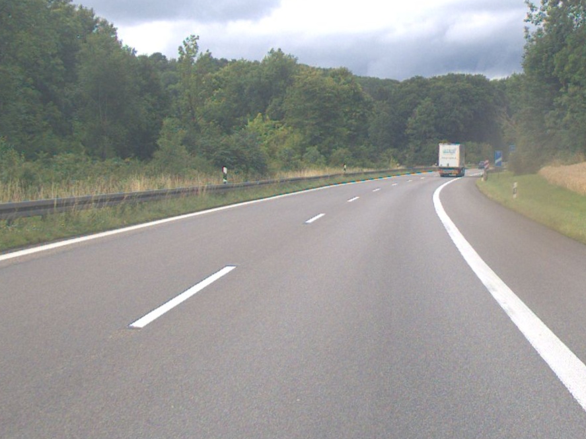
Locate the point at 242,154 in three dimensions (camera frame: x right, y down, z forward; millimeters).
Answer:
(-2804, -3487, 59914)

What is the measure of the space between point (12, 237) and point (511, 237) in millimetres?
10580

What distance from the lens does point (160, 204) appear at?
3194 centimetres

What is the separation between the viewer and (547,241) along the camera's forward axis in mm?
22322

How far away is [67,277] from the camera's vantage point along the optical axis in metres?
14.8

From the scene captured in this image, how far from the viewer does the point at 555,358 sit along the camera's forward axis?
871 cm

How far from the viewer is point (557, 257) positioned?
60.7 feet

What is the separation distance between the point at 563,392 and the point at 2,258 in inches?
481

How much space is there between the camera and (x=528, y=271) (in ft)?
52.2

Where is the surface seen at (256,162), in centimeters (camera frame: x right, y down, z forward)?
(-209, -324, 6319)

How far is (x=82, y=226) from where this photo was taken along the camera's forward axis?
23.5 m

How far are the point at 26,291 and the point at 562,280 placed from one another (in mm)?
7114

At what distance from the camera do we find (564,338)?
9.64 meters

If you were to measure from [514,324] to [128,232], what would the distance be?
587 inches

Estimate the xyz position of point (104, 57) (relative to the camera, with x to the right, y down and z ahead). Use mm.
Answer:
(-14027, -11574, 81543)

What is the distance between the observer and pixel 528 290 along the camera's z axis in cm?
1345
